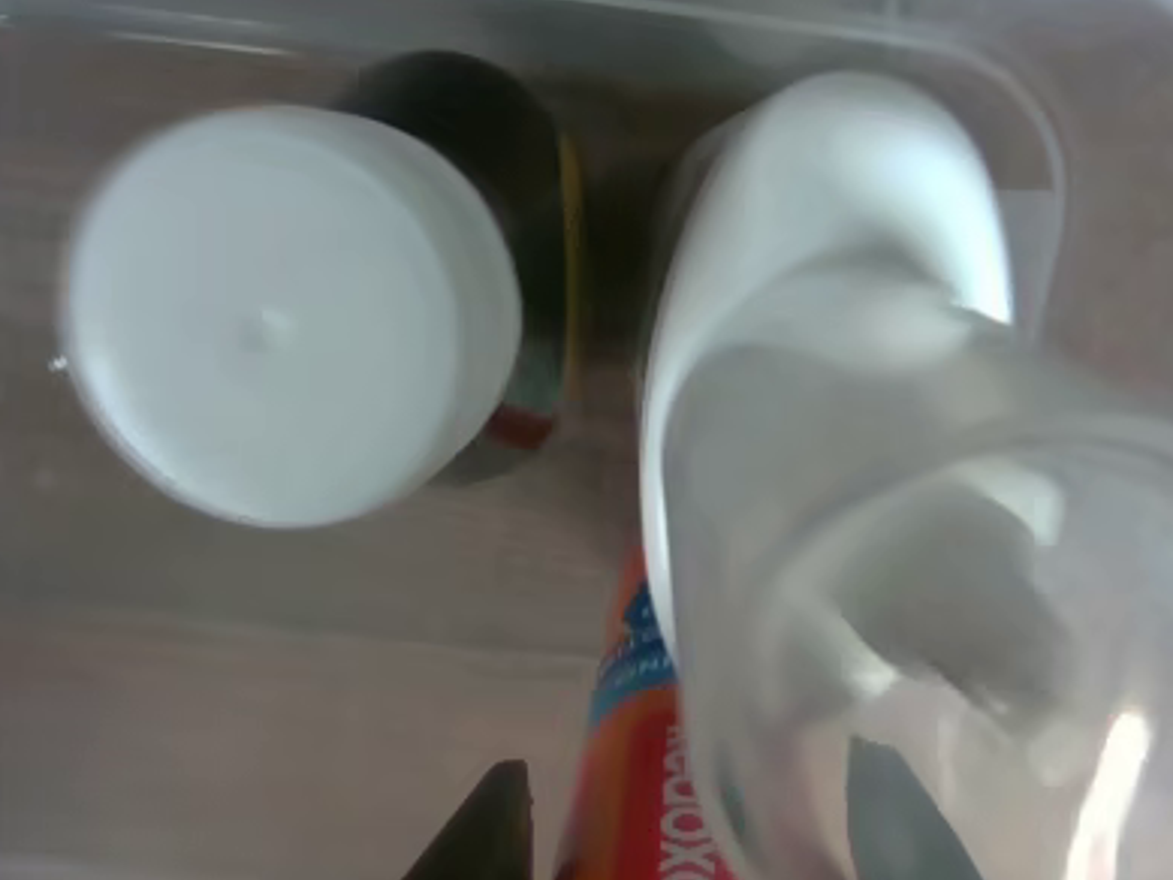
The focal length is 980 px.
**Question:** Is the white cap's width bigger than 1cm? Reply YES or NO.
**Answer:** YES

